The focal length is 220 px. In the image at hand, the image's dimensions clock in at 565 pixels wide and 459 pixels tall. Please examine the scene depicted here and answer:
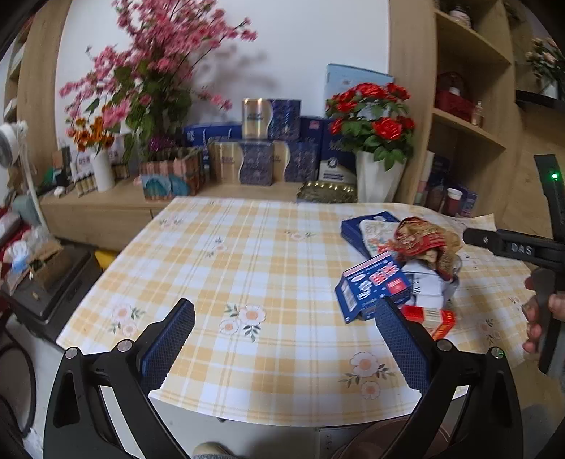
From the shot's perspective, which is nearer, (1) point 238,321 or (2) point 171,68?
(1) point 238,321

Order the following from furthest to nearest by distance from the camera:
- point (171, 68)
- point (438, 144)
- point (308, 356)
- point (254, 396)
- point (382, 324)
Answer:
point (438, 144), point (171, 68), point (308, 356), point (254, 396), point (382, 324)

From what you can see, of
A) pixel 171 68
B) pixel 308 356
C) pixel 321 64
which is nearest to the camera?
pixel 308 356

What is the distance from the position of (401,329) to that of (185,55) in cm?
107.1

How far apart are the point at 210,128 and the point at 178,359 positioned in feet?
2.820

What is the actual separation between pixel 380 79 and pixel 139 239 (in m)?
0.970

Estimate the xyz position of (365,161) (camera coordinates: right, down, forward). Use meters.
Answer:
(0.256, -0.210, 0.630)

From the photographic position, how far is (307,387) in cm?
20.9

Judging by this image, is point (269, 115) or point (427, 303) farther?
point (269, 115)

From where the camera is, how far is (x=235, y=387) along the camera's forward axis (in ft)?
0.669

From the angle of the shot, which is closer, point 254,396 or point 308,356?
point 254,396

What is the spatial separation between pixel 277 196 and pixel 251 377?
0.598 meters

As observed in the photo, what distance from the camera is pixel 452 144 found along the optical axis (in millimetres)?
787

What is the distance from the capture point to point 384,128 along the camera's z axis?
493mm

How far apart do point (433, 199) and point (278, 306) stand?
72.7cm

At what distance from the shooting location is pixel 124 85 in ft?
1.866

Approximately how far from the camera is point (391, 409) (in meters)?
0.173

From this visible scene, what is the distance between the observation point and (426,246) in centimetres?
26.3

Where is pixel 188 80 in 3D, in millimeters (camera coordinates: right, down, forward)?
(-429, -687, 788)

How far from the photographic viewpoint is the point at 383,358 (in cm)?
23.7

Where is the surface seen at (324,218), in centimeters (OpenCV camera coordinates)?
(10.8, -2.8, 56.0)

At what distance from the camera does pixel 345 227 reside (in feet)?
1.502

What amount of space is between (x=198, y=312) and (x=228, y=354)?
84 millimetres
